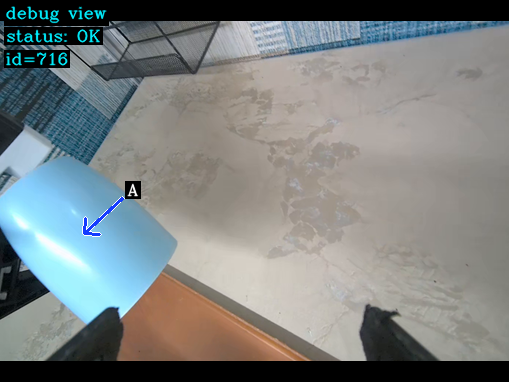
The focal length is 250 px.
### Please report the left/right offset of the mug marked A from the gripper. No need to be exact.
left 4 in

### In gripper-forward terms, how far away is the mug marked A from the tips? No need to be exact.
3 in

